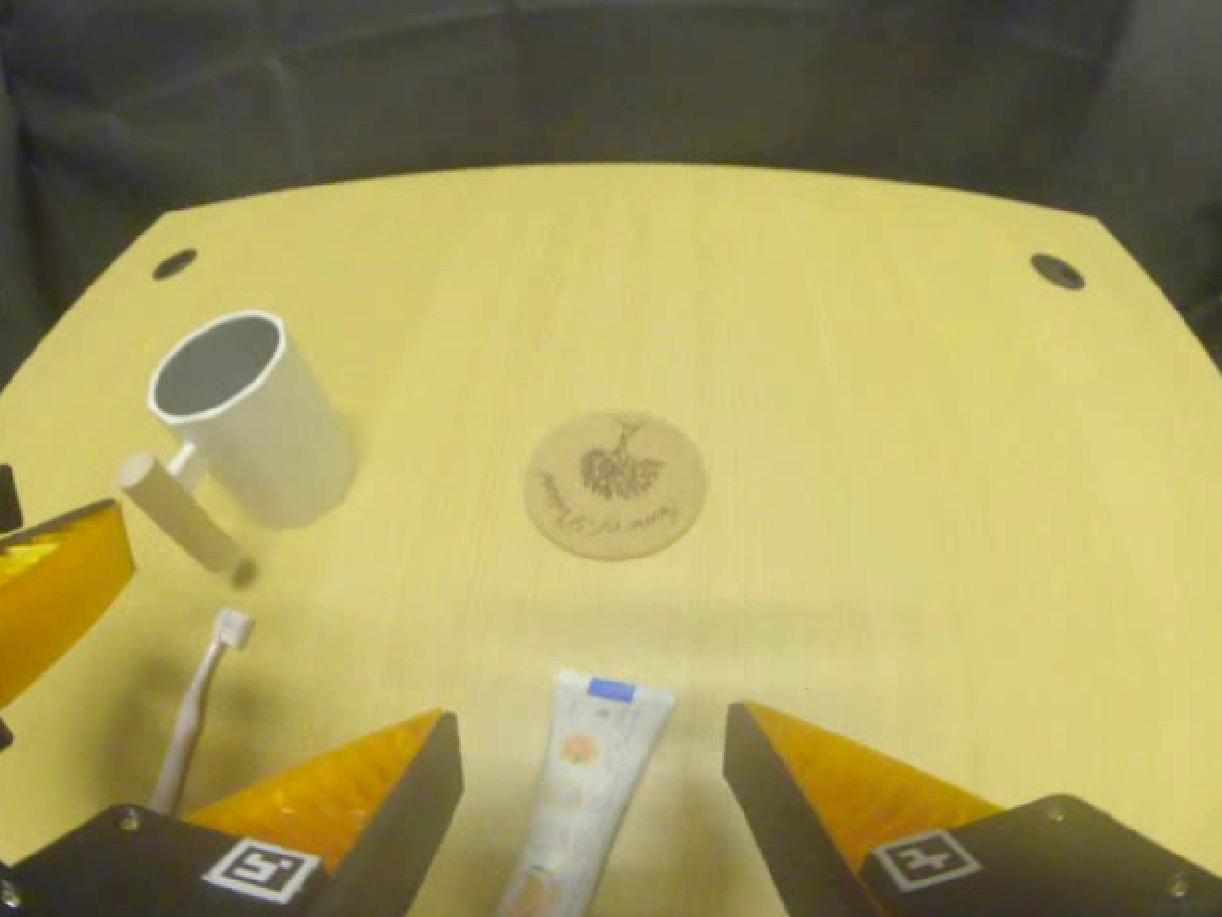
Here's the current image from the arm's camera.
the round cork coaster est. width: 9.4 cm
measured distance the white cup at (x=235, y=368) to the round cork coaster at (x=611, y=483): 21.1 cm
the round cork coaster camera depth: 31.8 cm
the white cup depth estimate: 28.0 cm
